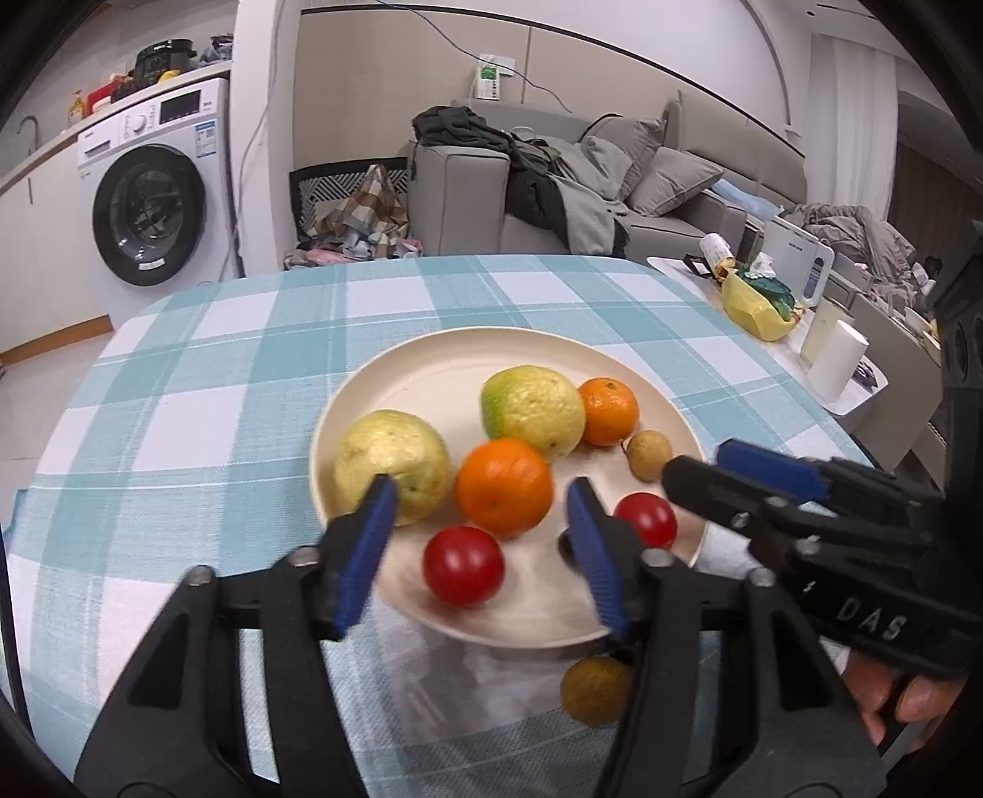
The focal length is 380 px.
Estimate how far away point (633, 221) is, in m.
1.17
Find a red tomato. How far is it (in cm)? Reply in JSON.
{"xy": [462, 558], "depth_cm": 12.1}
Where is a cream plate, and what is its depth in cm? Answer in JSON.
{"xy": [435, 375], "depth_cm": 23.4}
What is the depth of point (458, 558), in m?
0.12
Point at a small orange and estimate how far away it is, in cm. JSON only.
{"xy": [503, 488], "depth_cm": 14.0}
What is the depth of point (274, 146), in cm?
91.8
